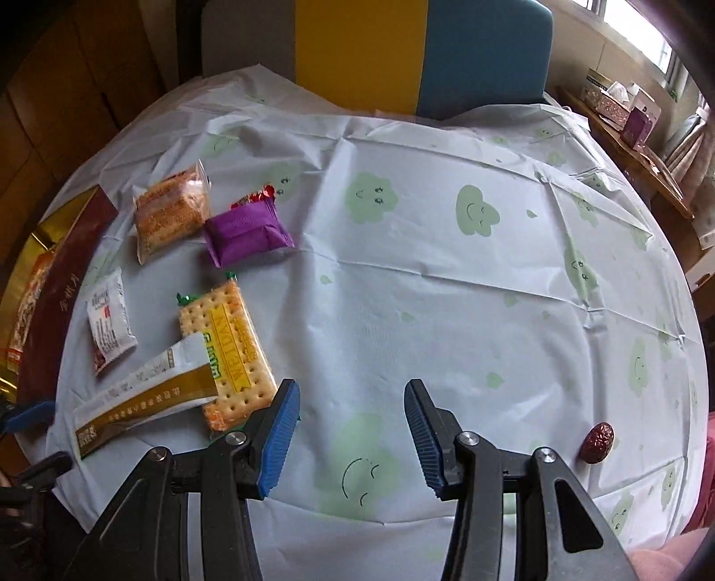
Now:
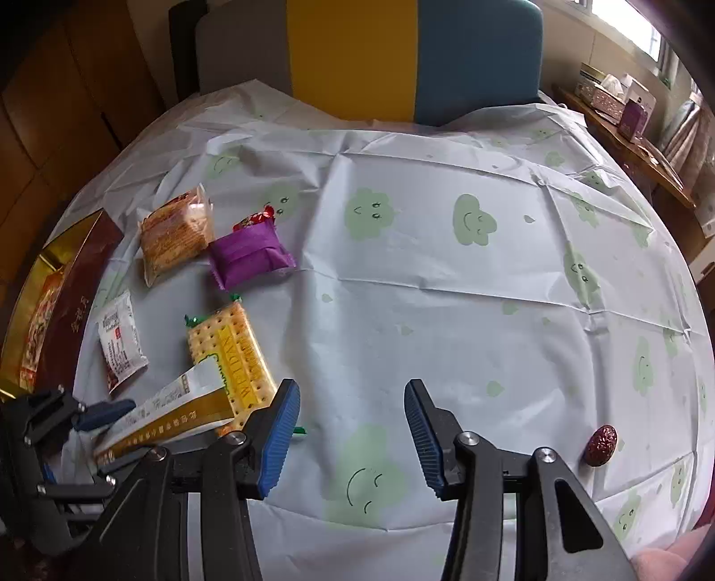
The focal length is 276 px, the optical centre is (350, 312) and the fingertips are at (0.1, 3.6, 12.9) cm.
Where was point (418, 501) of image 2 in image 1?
[416, 494]
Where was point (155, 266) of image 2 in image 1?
[148, 242]
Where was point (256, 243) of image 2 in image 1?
[255, 220]
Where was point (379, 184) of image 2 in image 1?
[382, 170]
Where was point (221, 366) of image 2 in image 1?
[213, 346]
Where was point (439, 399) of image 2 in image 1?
[438, 391]
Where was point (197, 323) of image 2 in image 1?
[190, 301]
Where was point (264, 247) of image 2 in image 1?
[263, 225]
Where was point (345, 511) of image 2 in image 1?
[340, 502]
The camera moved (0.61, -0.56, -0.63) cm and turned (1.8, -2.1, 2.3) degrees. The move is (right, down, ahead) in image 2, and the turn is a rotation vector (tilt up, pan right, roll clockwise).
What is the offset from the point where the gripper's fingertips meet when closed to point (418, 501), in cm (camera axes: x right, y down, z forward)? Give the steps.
Match in image 1: (416, 494)
Lens distortion: noticeable, but triangulation still works here
Without the rotation = (416, 494) rotated by (-1.8, 2.1, -2.3) degrees = (436, 506)
Disparity in x = 436 - 418 = 18 px
Pixels from centre = 436 - 350 = 86 px
Depth = (focal length * move right - pixels from centre * move ahead) / disparity = (276 * 0.61 - 86 * (-0.63)) / 18 = (168.36 - (-54.18)) / 18 = 222.54 / 18 = 12.4 cm
Right of the camera ~ 3.7 cm
Down from the camera ~ 10.5 cm
Offset = (right, down, depth) - fingertips = (3.7, 10.5, 12.4) - (0.1, 3.6, 12.9) = (3.6, 6.9, -0.5) cm
Would the fingertips close on that exact spot? no
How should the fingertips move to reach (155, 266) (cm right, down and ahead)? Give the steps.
Match in image 1: (148, 242)
Lens distortion: too large to triangulate
Estimated depth ~ 20.2 cm
Right of the camera ~ -17.8 cm
Down from the camera ~ -4.2 cm
Offset = (right, down, depth) - fingertips = (-17.8, -4.2, 20.2) - (0.1, 3.6, 12.9) = (-17.9, -7.8, 7.3) cm
Would the fingertips close on that exact spot? no
